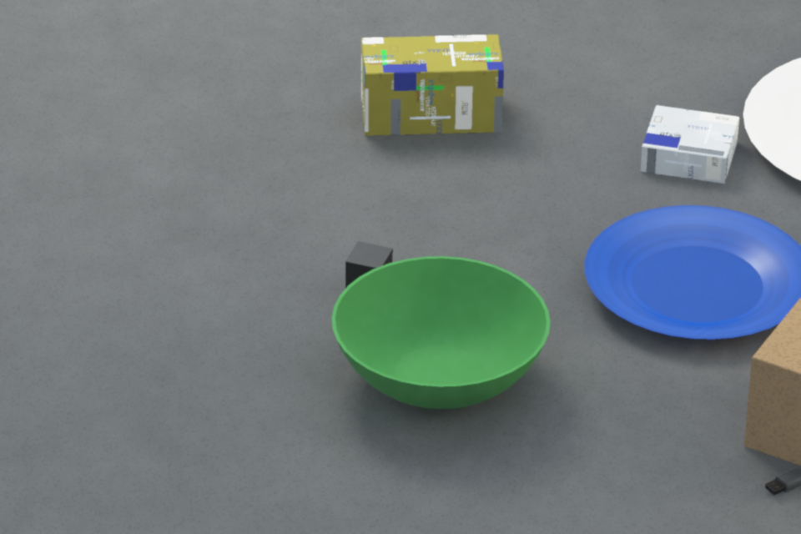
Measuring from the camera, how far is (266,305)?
9.575 ft

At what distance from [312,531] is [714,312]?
1.488 ft

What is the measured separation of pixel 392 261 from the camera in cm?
294.2

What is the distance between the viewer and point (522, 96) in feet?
10.490

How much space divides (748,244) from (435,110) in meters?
0.339

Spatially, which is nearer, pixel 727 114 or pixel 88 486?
pixel 88 486

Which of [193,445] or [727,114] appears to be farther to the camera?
[727,114]

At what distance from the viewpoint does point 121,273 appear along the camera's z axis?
9.699ft

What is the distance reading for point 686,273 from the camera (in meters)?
2.957

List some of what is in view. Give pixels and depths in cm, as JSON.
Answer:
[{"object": "plate", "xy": [696, 271], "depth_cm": 295.9}, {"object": "bowl", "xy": [440, 329], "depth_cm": 287.7}]

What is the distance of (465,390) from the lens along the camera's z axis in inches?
107.76

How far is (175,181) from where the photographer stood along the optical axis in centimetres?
307.4

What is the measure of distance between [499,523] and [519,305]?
0.244 m

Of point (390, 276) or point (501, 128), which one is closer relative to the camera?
point (390, 276)

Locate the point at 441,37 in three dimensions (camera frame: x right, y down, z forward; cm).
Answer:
(3.9, -21.7, 315.0)

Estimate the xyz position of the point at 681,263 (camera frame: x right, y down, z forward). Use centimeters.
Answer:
(25.0, -0.3, 296.9)

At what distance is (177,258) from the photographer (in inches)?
117.15

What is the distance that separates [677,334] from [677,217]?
181 millimetres
